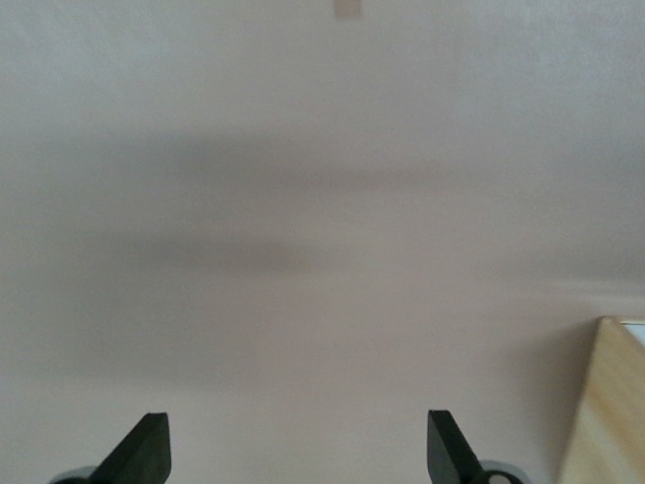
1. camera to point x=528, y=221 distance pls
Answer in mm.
409 millimetres.
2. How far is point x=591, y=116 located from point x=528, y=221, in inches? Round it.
4 inches.
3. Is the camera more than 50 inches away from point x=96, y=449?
No.
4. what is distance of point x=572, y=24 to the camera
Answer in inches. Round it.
14 inches.
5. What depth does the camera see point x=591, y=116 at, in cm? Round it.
37 centimetres.
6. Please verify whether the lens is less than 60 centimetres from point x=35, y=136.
Yes.
